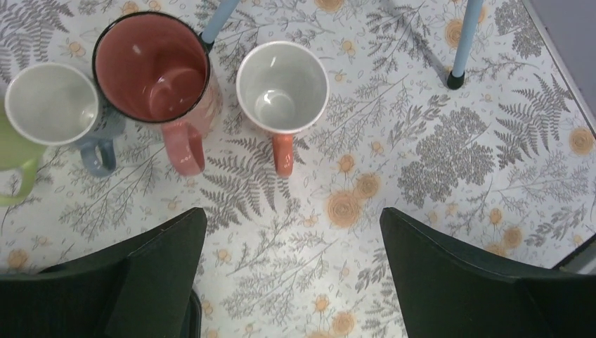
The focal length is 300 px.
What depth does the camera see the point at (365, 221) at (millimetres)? Around 378 millimetres
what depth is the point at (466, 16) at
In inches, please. Around 11.5 inches
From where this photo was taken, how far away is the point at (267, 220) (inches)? Around 14.1 inches
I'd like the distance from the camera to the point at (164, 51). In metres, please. Around 0.279 metres
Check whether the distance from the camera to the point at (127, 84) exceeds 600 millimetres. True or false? False
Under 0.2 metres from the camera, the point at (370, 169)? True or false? False
